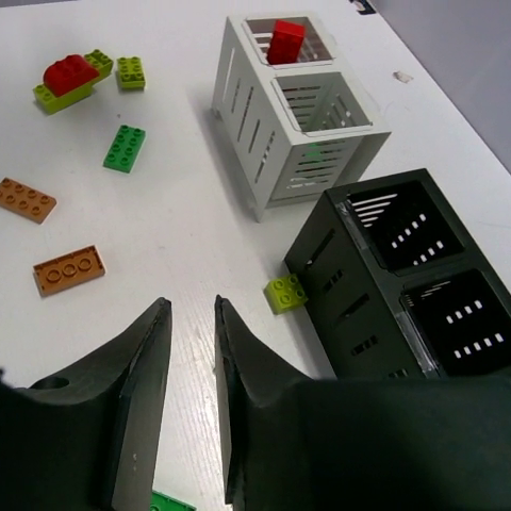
> Wiping the photo from its right edge toward its left edge, which gets reached sooner, the red lego at column 289, row 34 or the green brick at column 130, row 69?
the red lego
> A speaker who always confuses left and right asks for 'the left one' of the red lego at column 289, row 34 and the green brick at column 130, row 69 in this picture. Which do they actually want, the green brick at column 130, row 69 or the red lego at column 289, row 34?
the red lego
> Would the left arm have the shorter reach to the green lego at column 122, row 151, if arms stood at the photo's left and right edges?
yes
> In pixel coordinates with the origin at the top-left and y increasing downward, which has the larger y value: the green lego at column 122, row 151 or the red lego at column 289, row 34?
the green lego
